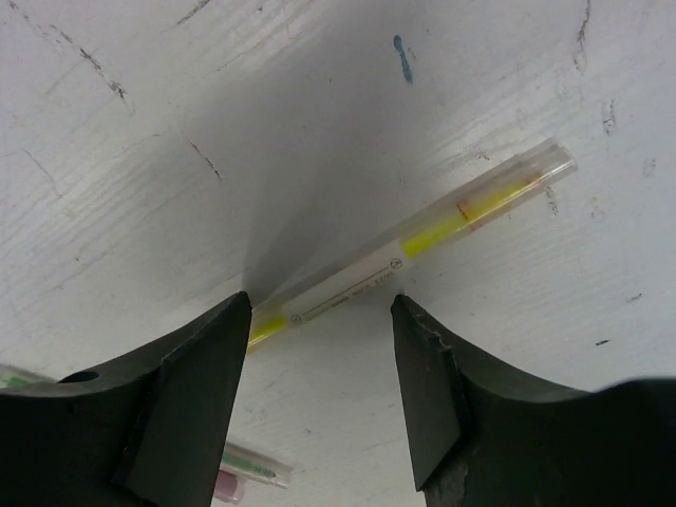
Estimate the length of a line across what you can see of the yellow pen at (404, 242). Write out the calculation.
Real size: about 1.3 cm
Endpoints: (396, 227), (415, 260)
Size in pixels = sqrt((415 - 396)^2 + (260 - 227)^2) = 38 px
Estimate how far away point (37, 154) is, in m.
0.125
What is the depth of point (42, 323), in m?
0.161
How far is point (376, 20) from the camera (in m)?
0.104
